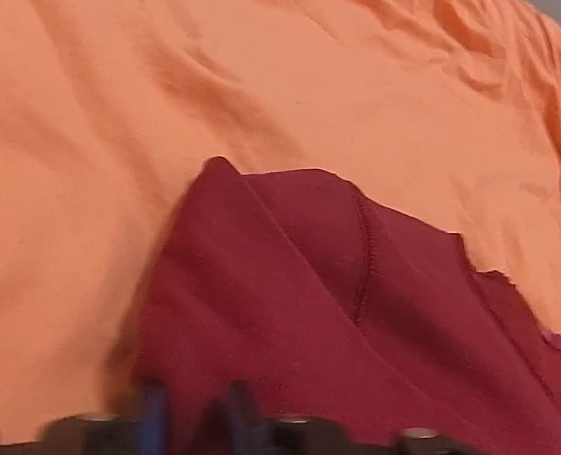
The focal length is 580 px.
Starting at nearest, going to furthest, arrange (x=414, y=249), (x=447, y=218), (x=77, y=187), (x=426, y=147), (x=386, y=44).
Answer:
1. (x=77, y=187)
2. (x=414, y=249)
3. (x=447, y=218)
4. (x=426, y=147)
5. (x=386, y=44)

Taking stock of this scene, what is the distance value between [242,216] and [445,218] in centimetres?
19.2

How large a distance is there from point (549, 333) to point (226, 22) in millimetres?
314

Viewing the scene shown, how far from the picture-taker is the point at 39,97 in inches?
8.55

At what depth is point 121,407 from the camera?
164 mm

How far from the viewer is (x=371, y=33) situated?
57.0 cm

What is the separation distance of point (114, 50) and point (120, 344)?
15.9 cm

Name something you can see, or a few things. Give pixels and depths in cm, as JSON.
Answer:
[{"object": "red cloth", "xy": [343, 327], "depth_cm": 23.2}]

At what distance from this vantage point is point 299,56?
0.418 metres

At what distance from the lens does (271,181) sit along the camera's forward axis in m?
0.266

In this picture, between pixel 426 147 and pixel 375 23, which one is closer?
pixel 426 147

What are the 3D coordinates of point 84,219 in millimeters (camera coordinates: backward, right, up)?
(-201, -71, 3)

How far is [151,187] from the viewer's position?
0.770ft

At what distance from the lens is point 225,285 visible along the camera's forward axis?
0.204 m

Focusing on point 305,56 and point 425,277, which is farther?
point 305,56

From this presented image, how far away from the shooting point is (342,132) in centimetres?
36.4

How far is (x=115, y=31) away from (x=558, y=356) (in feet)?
1.119

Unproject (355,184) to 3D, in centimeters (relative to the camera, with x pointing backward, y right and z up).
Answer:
(-30.4, 4.0, 2.3)
